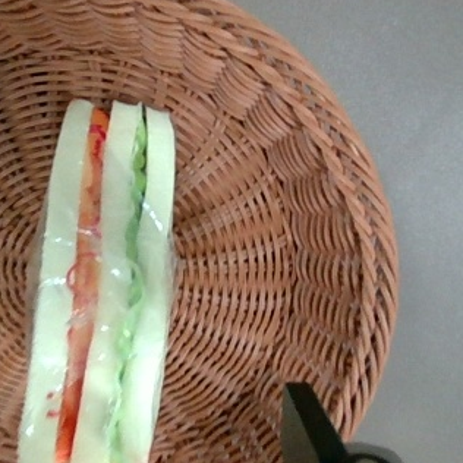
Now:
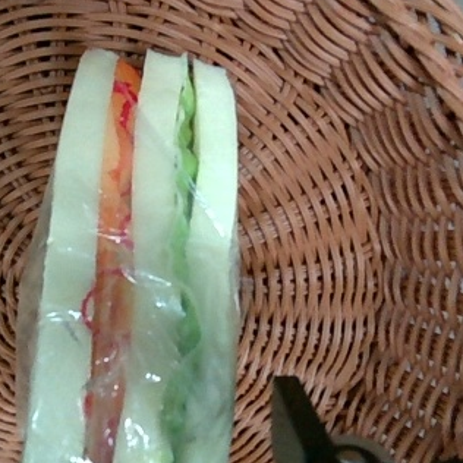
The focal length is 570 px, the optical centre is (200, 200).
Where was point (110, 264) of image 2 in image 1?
[85, 249]
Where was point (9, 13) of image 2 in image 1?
[17, 71]
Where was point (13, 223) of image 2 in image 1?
[22, 222]
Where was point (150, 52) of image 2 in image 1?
[115, 102]
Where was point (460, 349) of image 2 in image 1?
[341, 310]
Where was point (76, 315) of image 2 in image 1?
[63, 280]
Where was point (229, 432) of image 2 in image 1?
[162, 357]
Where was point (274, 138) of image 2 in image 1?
[209, 159]
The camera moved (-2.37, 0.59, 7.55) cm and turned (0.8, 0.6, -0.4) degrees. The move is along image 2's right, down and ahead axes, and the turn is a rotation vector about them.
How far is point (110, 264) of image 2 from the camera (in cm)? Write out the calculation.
Match in image 1: (85, 249)
Lens distortion: small
Corrected for the turn = (85, 249) rotated by (-0.8, -0.6, 0.4) degrees = (78, 256)
Parallax in x = 78 - 110 = -32 px
Pixels from centre = 78 - 200 = -122 px
Depth = (focal length × move right - pixels from centre × move ahead) / parallax = (570 × (-2.37) - (-122) × 7.55) / (-32) = (-1350.9 - (-921.1)) / (-32) = -429.8 / (-32) = 13.4 cm
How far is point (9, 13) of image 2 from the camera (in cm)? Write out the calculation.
Match in image 1: (17, 71)
Lens distortion: small
Corrected for the turn = (17, 71) rotated by (-0.8, -0.6, 0.4) degrees = (12, 78)
Parallax in y = 78 - 13 = 65 px
Pixels from centre = 78 - 200 = -122 px
Depth = (focal length × move down - pixels from centre × move ahead) / parallax = (570 × 0.59 - (-122) × 7.55) / 65 = (336.3 - (-921.1)) / 65 = 1257.4 / 65 = 19.3 cm
